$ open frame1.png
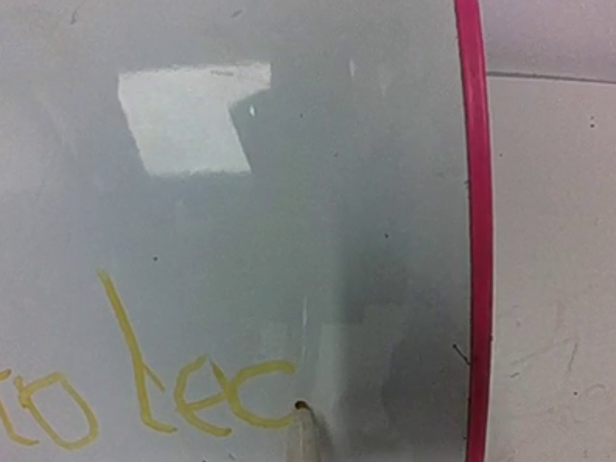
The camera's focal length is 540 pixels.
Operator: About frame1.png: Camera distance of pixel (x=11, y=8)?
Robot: About 11.6 centimeters.
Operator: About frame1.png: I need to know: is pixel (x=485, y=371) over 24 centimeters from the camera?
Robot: No.
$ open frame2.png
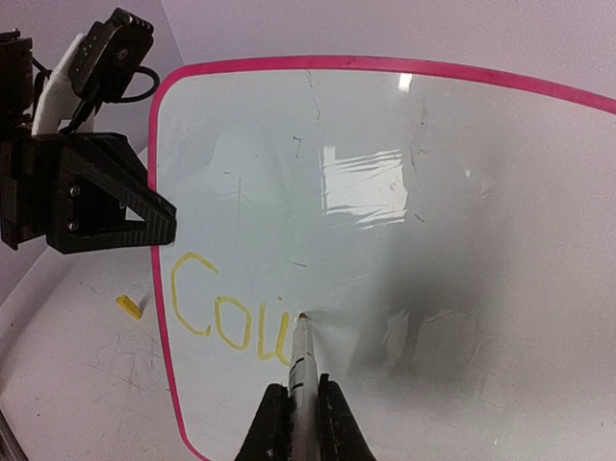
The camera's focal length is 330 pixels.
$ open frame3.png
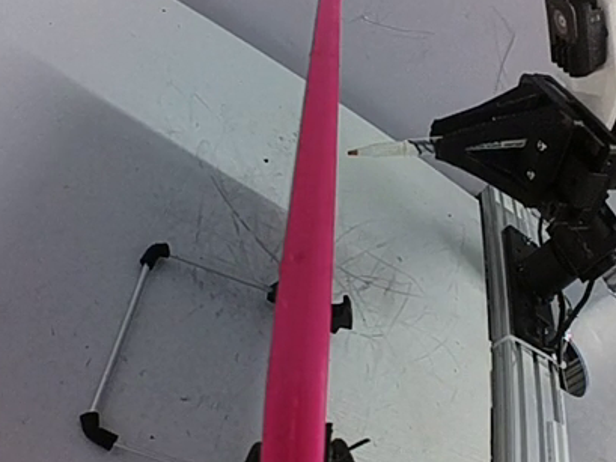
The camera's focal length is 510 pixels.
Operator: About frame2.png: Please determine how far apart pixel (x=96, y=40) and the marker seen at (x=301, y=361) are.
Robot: About 18.2 centimeters.
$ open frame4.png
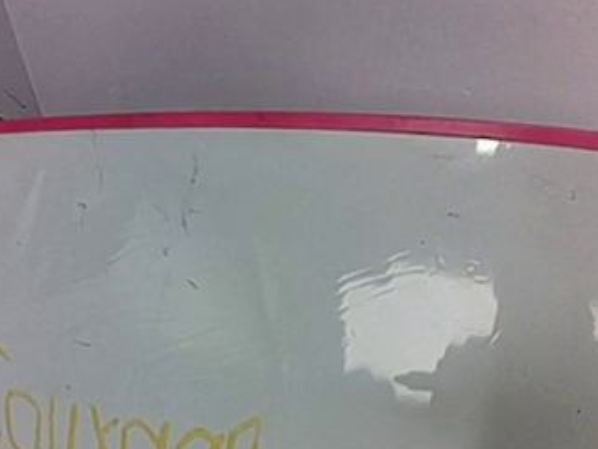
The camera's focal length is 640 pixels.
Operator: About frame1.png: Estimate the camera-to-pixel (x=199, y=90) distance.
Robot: About 12.4 centimeters.
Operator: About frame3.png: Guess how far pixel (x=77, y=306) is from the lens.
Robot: About 31.2 centimeters.
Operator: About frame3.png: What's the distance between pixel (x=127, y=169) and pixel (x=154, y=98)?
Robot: About 10.7 centimeters.
